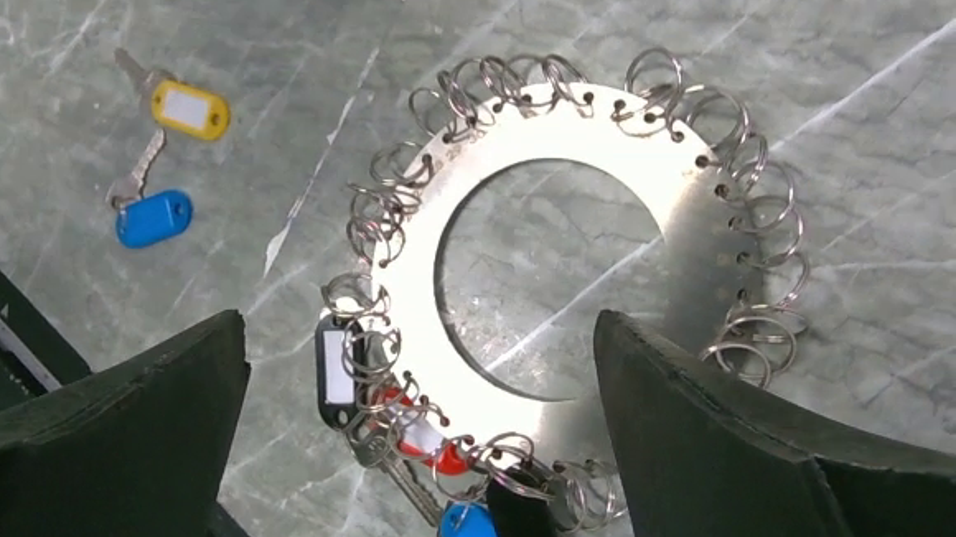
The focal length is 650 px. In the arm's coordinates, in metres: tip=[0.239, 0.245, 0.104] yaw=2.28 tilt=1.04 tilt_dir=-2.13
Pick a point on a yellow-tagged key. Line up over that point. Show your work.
Yellow-tagged key: pixel (185, 109)
Going straight down, the gripper lands at: (547, 319)
Offset right in the picture ≈ -0.176 m
Offset up in the picture ≈ 0.099 m
Picture right, in the arm's axes = (cos(yaw), sin(yaw)) = (cos(2.28), sin(2.28)) = (-0.651, 0.759)
Picture up, in the arm's axes = (-sin(yaw), cos(yaw)) = (-0.759, -0.651)
Move = offset right * picture right + offset up * picture up = -0.176 * (-0.651, 0.759) + 0.099 * (-0.759, -0.651) = (0.039, -0.198) m
Goal = tip + move = (0.239, 0.245) + (0.039, -0.198) = (0.278, 0.047) m
Distance to move = sqrt(0.039^2 + (-0.198)^2) = 0.202 m
Lined up already (within 0.02 m)? 0.202 >= 0.02, so no
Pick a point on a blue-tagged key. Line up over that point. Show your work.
Blue-tagged key: pixel (152, 219)
Going straight down, the gripper lands at: (547, 319)
Offset right in the picture ≈ -0.196 m
Offset up in the picture ≈ 0.047 m
Picture right, in the arm's axes = (cos(yaw), sin(yaw)) = (cos(2.28), sin(2.28)) = (-0.651, 0.759)
Picture up, in the arm's axes = (-sin(yaw), cos(yaw)) = (-0.759, -0.651)
Move = offset right * picture right + offset up * picture up = -0.196 * (-0.651, 0.759) + 0.047 * (-0.759, -0.651) = (0.092, -0.179) m
Goal = tip + move = (0.239, 0.245) + (0.092, -0.179) = (0.331, 0.066) m
Distance to move = sqrt(0.092^2 + (-0.179)^2) = 0.201 m
Lined up already (within 0.02 m)? 0.201 >= 0.02, so no
